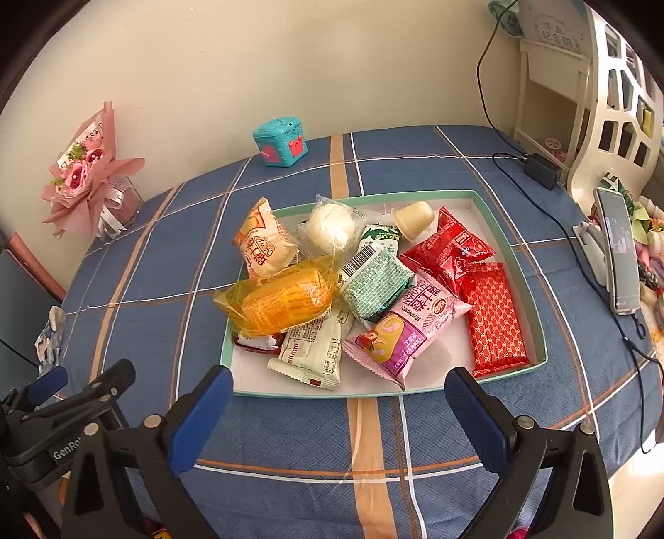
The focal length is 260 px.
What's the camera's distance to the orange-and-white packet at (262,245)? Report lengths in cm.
22.9 centimeters
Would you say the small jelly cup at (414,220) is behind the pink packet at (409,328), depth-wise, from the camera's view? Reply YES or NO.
YES
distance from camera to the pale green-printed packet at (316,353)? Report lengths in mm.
212 millimeters
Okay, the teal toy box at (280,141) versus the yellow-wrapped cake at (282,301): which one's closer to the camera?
the yellow-wrapped cake
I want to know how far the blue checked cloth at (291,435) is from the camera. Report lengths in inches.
7.6 inches
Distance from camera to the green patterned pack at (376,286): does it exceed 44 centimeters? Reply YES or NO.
NO
